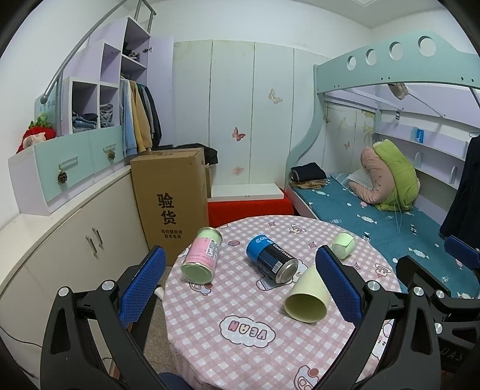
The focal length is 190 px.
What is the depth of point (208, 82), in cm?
147.4
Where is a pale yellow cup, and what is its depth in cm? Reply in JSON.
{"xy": [307, 302], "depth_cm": 29.2}
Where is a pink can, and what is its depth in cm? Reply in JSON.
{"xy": [199, 264], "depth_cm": 33.8}
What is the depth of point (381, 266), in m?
0.359
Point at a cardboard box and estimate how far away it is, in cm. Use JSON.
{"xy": [169, 179], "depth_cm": 105.4}
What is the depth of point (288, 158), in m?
1.818
